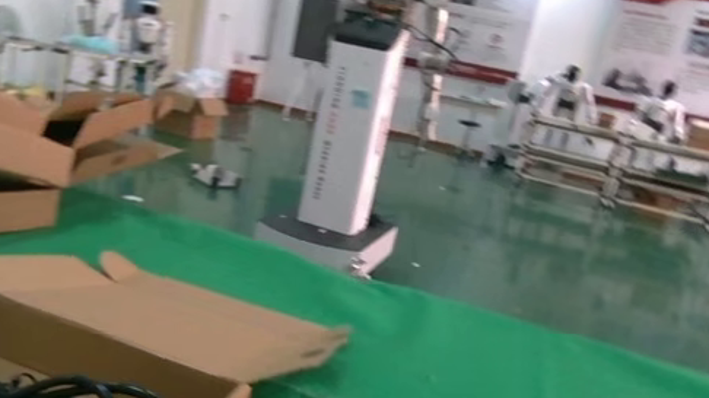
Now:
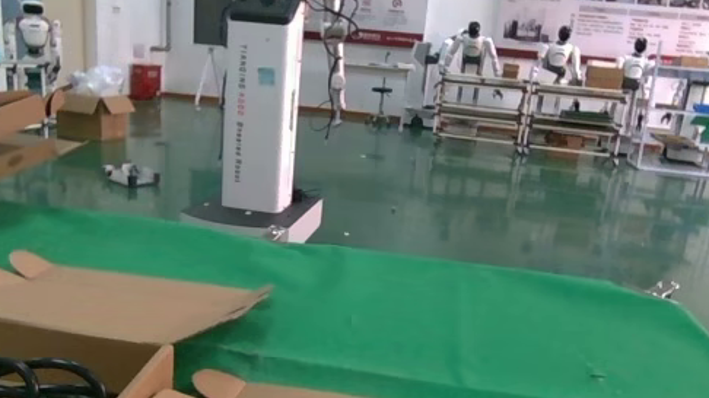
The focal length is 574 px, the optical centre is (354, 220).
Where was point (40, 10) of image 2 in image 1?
[155, 11]
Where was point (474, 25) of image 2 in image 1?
[574, 69]
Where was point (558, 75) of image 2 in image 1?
[656, 130]
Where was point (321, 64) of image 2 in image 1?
[413, 91]
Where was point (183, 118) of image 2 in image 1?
[270, 127]
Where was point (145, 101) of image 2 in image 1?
[237, 105]
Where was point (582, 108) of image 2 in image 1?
[678, 168]
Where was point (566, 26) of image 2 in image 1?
[671, 81]
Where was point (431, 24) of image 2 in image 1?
[528, 63]
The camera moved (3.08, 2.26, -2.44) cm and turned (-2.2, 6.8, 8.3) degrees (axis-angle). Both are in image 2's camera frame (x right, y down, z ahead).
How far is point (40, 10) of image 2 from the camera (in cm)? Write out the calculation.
In image 1: (155, 11)
Lens distortion: small
With the camera's turn undone = (155, 11) rotated by (2.2, -6.8, -8.3) degrees = (39, 12)
Disparity in y = 12 − 10 = 2 px, too small to triangulate
Depth by eye ≈ 509.0 cm
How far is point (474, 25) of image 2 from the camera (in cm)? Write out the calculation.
In image 1: (574, 69)
Lens distortion: small
With the camera's turn undone = (574, 69) rotated by (2.2, -6.8, -8.3) degrees = (477, 26)
Disparity in x = 477 − 474 = 3 px, too small to triangulate
Depth by eye ≈ 626.4 cm
